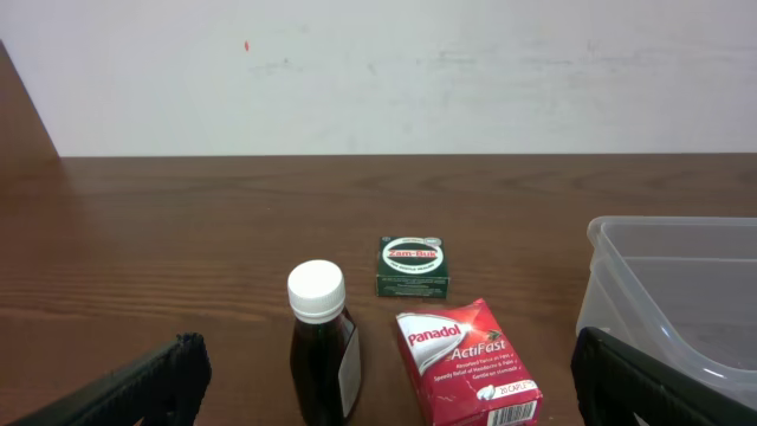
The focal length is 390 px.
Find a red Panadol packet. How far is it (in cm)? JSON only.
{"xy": [477, 391], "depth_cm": 22.7}
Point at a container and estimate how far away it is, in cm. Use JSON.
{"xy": [671, 291], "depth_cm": 27.9}
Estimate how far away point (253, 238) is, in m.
0.43
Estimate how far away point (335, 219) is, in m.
0.46
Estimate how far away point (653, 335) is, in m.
0.19
